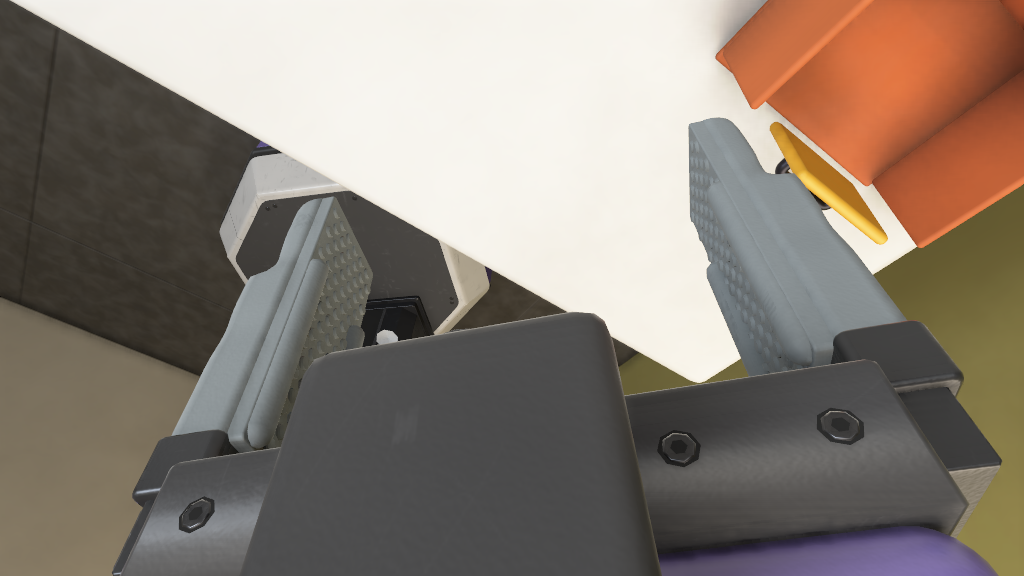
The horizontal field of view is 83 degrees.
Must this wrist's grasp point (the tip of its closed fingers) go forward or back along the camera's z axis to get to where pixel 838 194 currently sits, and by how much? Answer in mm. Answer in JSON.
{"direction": "forward", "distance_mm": 109}

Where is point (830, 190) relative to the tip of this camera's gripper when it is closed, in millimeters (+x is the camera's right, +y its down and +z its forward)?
(142, -22, 106)

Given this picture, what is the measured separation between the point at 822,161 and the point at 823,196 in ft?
0.14

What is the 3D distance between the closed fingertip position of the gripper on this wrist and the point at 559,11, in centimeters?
18.0

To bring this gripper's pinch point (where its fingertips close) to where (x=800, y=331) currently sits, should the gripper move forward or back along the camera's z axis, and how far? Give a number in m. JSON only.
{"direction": "back", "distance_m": 0.068}

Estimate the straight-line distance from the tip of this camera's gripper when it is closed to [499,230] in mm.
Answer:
233

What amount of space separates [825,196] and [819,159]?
0.04 meters

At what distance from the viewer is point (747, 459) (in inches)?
2.54

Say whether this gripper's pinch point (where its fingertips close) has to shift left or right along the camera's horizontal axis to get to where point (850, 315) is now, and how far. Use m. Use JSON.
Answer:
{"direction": "right", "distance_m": 0.050}

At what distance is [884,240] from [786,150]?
64 mm

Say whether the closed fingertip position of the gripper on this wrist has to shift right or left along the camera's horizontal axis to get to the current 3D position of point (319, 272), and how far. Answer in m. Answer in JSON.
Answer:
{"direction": "left", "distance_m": 0.044}

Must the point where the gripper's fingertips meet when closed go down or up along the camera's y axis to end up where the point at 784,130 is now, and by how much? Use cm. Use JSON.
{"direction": "up", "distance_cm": 5.4}

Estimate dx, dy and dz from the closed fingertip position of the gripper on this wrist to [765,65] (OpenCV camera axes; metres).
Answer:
(0.110, -0.076, 0.100)

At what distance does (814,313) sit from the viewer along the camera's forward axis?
90mm

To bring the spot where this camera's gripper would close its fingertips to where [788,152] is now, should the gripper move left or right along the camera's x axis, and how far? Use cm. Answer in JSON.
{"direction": "right", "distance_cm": 12.7}

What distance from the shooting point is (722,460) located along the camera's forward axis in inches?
2.56

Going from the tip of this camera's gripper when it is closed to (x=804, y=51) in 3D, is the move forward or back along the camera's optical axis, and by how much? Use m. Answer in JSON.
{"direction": "forward", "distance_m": 0.081}

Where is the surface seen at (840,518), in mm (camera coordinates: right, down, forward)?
(33, 23, 58)

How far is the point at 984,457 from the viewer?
0.07 m

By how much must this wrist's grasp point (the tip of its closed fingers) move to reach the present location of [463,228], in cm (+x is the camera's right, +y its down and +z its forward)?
(-3.3, -1.7, 23.2)
